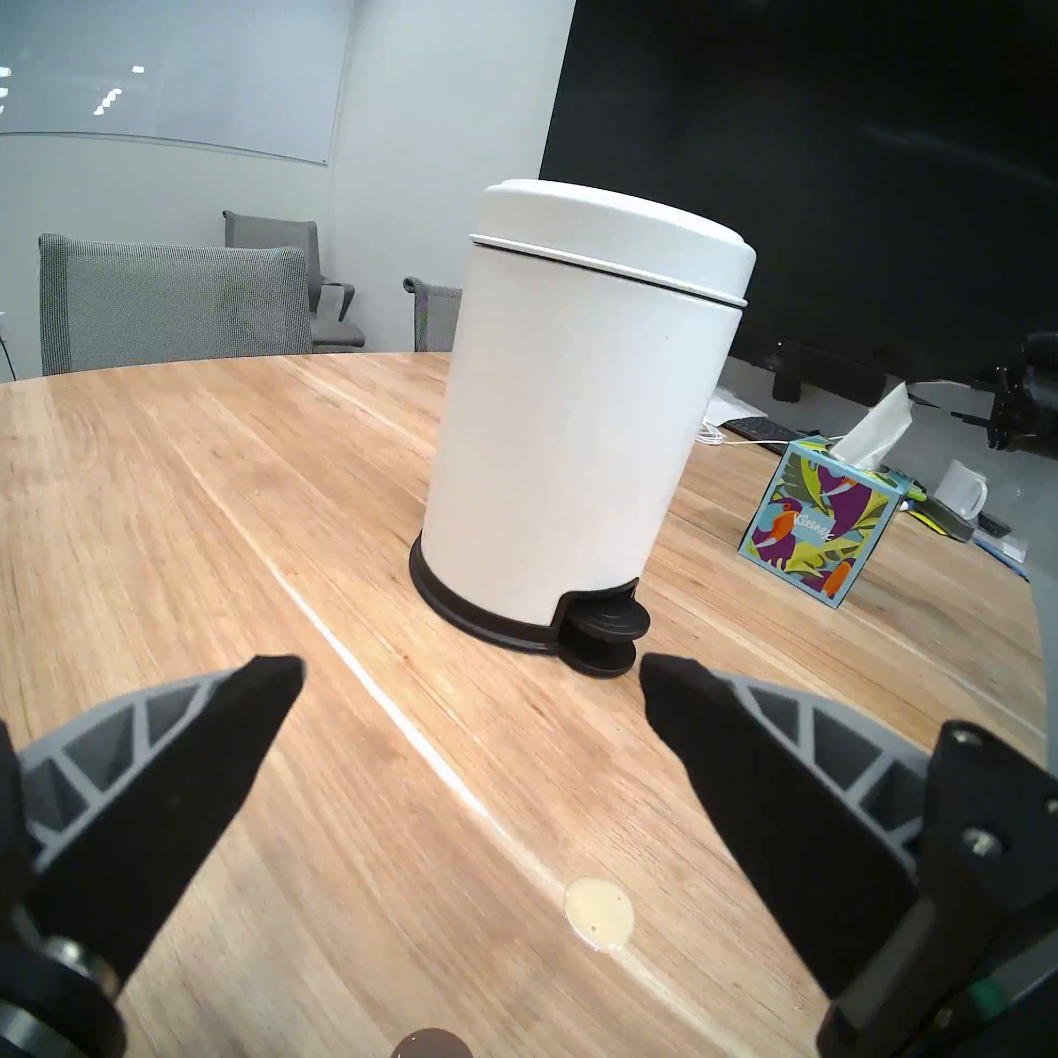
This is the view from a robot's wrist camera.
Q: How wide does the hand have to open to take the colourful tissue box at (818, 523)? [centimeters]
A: 11.2 cm.
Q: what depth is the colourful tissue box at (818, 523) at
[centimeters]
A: 47.2 cm.
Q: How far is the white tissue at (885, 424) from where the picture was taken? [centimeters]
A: 42.4 cm.
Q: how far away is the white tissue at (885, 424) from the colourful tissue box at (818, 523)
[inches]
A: 4.3 in.
